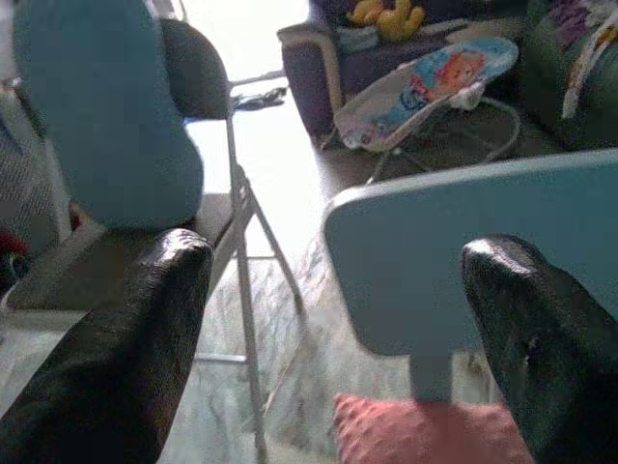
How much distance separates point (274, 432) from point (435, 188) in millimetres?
709

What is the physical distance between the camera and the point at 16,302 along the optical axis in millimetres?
674

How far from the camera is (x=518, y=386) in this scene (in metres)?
0.077

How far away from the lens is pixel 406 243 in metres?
0.343

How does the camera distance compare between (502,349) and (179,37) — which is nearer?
(502,349)

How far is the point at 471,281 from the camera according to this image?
99 mm

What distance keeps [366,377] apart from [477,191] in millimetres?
668

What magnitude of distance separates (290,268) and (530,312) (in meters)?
1.125

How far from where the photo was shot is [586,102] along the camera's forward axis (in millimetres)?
1118

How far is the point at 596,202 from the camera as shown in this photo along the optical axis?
1.043 feet

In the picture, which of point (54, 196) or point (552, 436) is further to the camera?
point (54, 196)

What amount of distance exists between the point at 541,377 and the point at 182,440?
946mm

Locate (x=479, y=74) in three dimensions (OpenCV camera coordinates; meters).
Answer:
(0.557, -0.532, 1.321)

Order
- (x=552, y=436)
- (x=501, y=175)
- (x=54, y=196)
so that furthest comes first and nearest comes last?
(x=54, y=196), (x=501, y=175), (x=552, y=436)

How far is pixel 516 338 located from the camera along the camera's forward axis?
0.077 m

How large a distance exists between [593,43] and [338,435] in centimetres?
122.6

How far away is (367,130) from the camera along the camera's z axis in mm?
1352

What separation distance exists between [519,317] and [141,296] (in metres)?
0.070

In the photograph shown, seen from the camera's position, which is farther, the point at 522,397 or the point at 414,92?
the point at 414,92

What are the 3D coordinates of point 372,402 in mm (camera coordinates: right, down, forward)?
(69, 198, 462)

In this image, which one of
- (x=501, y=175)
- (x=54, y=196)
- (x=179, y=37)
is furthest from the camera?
(x=54, y=196)

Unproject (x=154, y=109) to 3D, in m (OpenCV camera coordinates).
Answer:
(-0.268, -0.207, 0.659)

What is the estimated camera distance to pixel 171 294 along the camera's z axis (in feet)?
0.245
